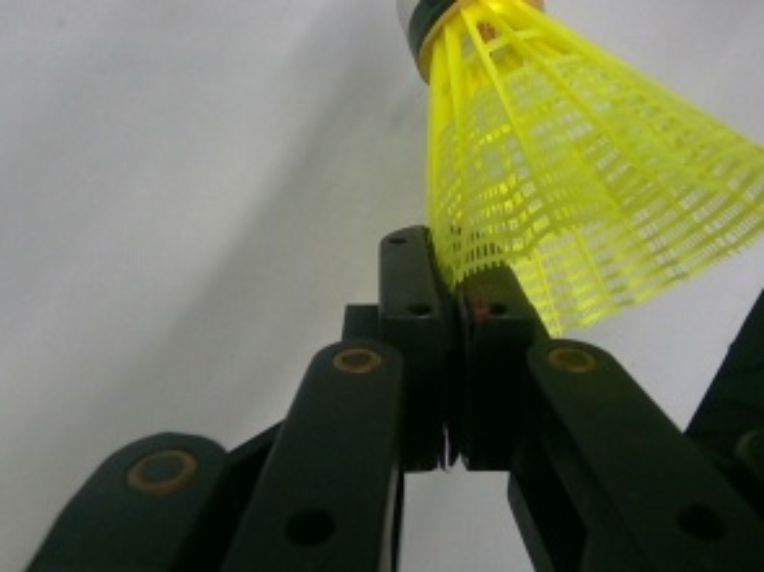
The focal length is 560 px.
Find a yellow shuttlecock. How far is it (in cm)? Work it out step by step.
Position in the image: (599, 187)
Opposite edges: (498, 262), (623, 65)
Apparent size = sqrt((623 - 498)^2 + (262 - 65)^2) = 233 px
Real size ≈ 4.3 cm
Distance from the camera = focal length * real size / apparent size = 560 * 4.3 / 233 = 10.3 cm
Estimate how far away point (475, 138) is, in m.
0.099
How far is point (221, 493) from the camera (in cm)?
6.0
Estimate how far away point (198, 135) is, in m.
0.133
